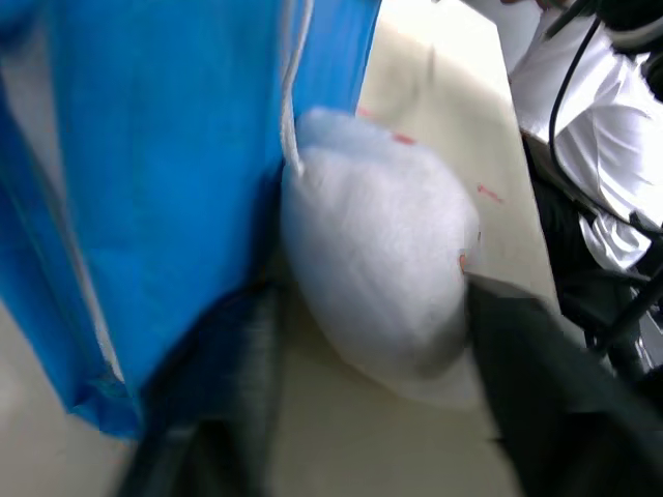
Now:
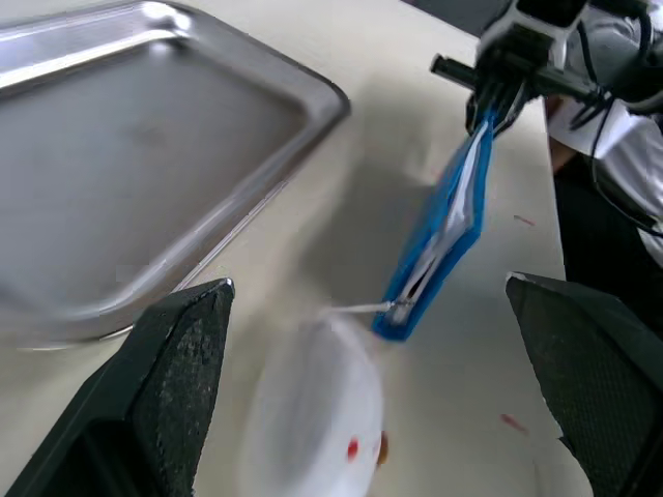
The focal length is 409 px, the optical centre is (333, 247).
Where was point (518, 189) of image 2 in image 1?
[477, 152]
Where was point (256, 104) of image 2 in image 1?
out of view
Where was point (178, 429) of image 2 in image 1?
on the gripper
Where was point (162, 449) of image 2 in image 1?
on the gripper
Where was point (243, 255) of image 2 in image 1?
out of view
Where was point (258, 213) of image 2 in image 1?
out of view
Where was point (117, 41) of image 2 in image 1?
out of view
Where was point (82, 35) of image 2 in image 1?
out of view
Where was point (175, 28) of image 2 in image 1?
out of view
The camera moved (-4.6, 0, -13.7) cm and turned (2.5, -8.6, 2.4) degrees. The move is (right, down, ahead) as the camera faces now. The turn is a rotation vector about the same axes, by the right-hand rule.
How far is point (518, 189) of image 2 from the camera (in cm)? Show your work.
In image 1: (477, 152)
Lens distortion: small
Corrected for the turn = (477, 152) rotated by (-2.5, 8.6, -2.4) degrees = (544, 157)
Disparity in y = 157 - 189 = -32 px
Pixels from centre = 157 - 247 = -90 px
Depth = (focal length * move down - pixels from centre * move ahead) / disparity = (409 * 0 - (-90) * (-13.7)) / (-32) = (0 - 1233) / (-32) = -1233 / (-32) = 38.5 cm
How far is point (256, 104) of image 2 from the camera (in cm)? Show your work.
In image 1: out of view, so can't triangulate
Depth ≈ 33.9 cm
